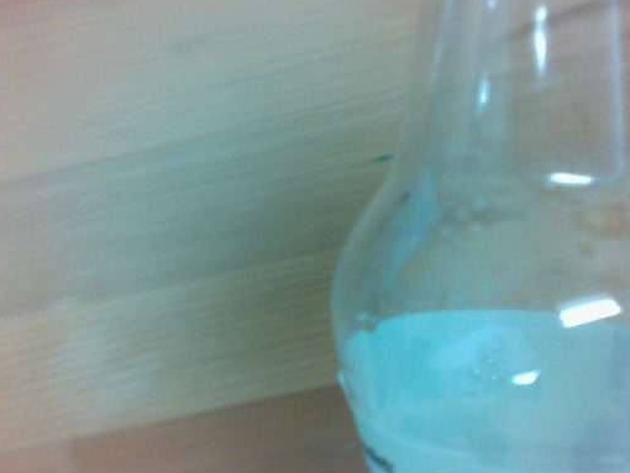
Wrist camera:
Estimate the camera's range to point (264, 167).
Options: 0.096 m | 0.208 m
0.208 m

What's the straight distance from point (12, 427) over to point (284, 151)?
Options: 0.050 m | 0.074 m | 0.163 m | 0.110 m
0.110 m

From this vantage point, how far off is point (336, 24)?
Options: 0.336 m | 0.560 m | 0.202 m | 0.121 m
0.202 m

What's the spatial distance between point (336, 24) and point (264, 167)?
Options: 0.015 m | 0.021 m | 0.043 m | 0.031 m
0.043 m

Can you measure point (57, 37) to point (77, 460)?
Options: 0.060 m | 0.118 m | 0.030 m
0.118 m

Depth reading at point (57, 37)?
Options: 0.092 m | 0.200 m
0.200 m

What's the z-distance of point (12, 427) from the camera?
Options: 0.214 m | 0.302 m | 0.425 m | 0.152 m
0.214 m

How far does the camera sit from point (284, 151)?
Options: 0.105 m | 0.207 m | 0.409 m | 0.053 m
0.207 m

